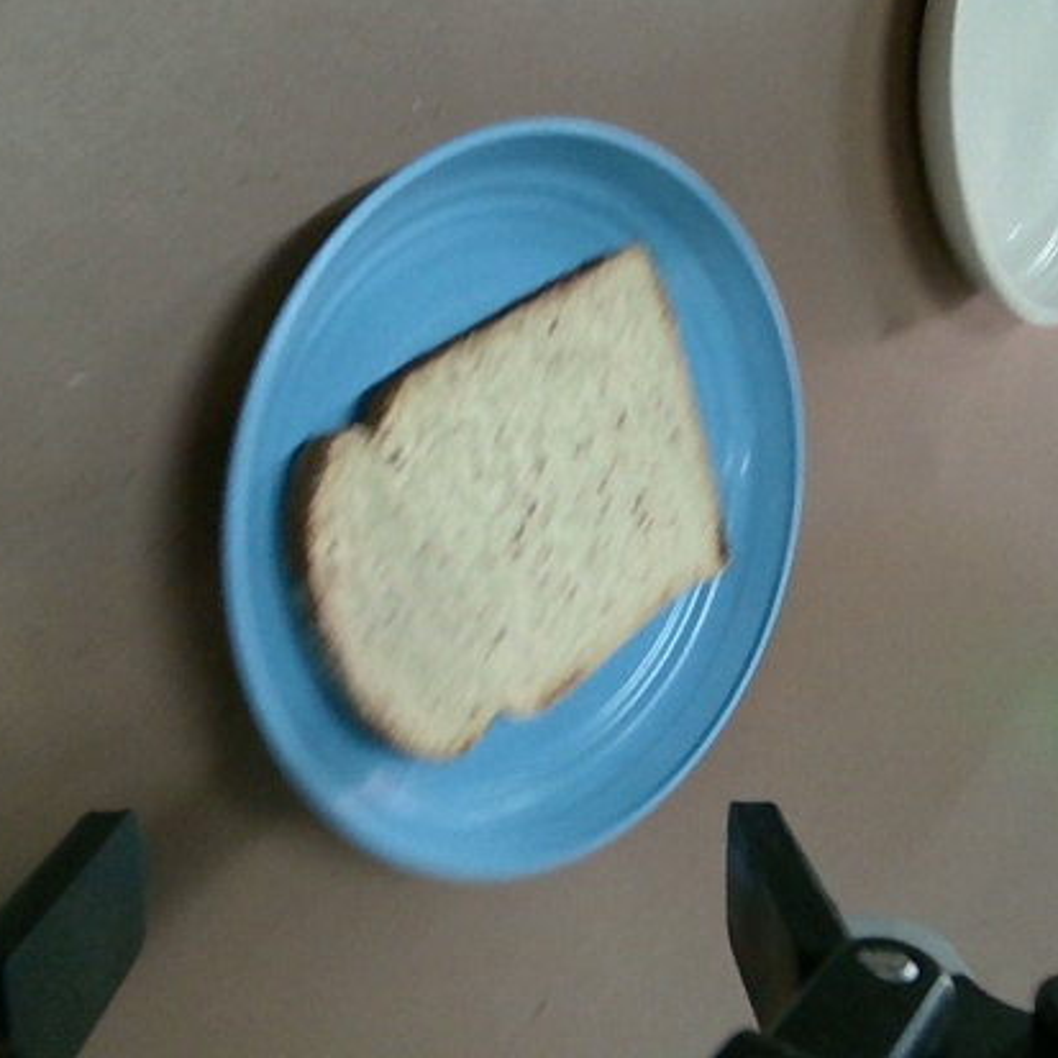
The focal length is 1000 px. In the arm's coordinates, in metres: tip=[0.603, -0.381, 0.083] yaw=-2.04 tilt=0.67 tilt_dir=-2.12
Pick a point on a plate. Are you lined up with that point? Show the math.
Plate: pixel (444, 242)
Spot straight below the gripper: (262, 708)
Offset right in the picture ~ 0.066 m
Offset up in the picture ~ 0.103 m
Picture right, in the arm's axes = (cos(yaw), sin(yaw)) = (cos(-2.04), sin(-2.04)) = (-0.452, -0.892)
Picture up, in the arm's axes = (-sin(yaw), cos(yaw)) = (0.892, -0.452)
Move = offset right * picture right + offset up * picture up = 0.066 * (-0.452, -0.892) + 0.103 * (0.892, -0.452) = (0.062, -0.105) m
Goal = tip + move = (0.603, -0.381) + (0.062, -0.105) = (0.665, -0.486) m
Distance to move = sqrt(0.062**2 + (-0.105)**2) = 0.122 m
Lined up (within 0.02 m)? 0.122 >= 0.02, so no
